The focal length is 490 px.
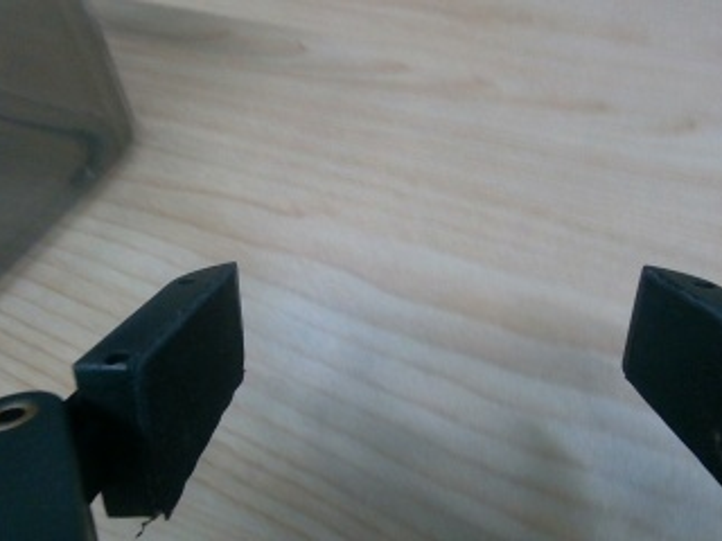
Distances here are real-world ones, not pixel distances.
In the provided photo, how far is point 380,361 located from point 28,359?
3.79 inches

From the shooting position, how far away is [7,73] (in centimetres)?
22.7

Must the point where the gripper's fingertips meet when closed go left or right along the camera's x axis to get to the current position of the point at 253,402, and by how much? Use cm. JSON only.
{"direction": "left", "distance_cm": 4.1}

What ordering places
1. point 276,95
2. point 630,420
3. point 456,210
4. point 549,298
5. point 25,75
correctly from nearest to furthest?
point 630,420 → point 549,298 → point 456,210 → point 276,95 → point 25,75

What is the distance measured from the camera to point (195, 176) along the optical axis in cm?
17.8

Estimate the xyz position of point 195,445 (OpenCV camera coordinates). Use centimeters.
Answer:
(-2.5, 2.7, 7.6)

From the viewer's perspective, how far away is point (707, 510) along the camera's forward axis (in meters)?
0.103

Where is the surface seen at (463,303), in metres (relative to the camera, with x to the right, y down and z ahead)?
(0.029, 0.009, 0.139)

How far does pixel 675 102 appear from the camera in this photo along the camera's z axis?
18.8 cm

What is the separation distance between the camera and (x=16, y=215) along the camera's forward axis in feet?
0.564

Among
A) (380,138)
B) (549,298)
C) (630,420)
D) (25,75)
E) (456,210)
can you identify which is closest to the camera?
(630,420)

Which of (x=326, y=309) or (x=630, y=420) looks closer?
(x=630, y=420)

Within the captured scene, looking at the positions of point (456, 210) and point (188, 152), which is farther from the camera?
point (188, 152)

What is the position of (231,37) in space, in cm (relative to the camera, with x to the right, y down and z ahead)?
(-6.2, -11.2, 23.7)

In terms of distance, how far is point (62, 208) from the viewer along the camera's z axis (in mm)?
173

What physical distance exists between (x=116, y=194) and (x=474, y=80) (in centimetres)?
14.7

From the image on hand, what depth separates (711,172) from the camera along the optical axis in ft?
0.538

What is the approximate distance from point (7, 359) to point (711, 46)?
0.960 feet

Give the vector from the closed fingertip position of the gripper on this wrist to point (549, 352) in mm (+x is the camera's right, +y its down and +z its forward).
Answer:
(36, 15, 16)

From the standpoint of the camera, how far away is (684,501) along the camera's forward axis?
104 mm

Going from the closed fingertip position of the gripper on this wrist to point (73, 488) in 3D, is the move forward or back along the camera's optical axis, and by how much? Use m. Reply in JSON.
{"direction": "back", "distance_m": 0.062}

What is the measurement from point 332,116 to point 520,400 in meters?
0.130

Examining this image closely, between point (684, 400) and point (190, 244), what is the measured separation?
0.452 ft

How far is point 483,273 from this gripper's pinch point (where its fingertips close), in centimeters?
4.0

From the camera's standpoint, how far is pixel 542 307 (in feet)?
0.447

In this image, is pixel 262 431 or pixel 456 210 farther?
pixel 456 210

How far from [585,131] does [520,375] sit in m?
0.106
